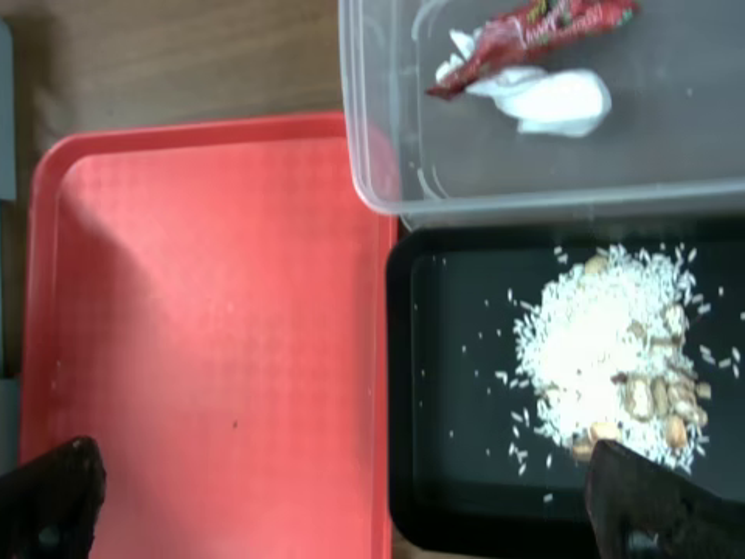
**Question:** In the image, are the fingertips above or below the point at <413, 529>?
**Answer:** Above.

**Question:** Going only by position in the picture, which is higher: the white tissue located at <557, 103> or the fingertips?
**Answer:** The white tissue located at <557, 103>.

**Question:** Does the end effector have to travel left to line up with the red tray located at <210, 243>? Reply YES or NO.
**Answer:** YES.

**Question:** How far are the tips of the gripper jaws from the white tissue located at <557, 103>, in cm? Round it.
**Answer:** Roughly 26 cm.

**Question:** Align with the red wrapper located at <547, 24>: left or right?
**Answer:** Right.

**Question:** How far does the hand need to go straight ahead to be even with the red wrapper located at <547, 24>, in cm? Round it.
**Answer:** Roughly 26 cm.

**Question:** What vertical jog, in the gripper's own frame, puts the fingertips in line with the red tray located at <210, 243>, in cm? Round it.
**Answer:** 6 cm down.

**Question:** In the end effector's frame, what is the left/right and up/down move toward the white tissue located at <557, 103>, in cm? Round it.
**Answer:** 12 cm right / 4 cm up.

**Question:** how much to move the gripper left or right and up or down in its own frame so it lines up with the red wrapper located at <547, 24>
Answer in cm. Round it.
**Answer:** 12 cm right / 9 cm up.

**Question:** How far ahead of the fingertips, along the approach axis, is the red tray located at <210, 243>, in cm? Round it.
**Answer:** Roughly 28 cm.

